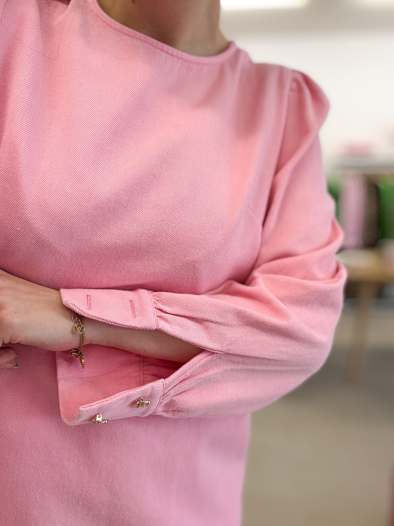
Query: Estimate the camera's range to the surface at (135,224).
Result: Roughly 67.8cm
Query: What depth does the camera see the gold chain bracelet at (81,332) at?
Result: Roughly 66.3cm
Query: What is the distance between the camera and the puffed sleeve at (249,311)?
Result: Roughly 69.5cm
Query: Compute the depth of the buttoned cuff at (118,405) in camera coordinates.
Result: Roughly 66.4cm
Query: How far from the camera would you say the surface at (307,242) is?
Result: Roughly 75.5cm
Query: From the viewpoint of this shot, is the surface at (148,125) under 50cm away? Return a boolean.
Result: False
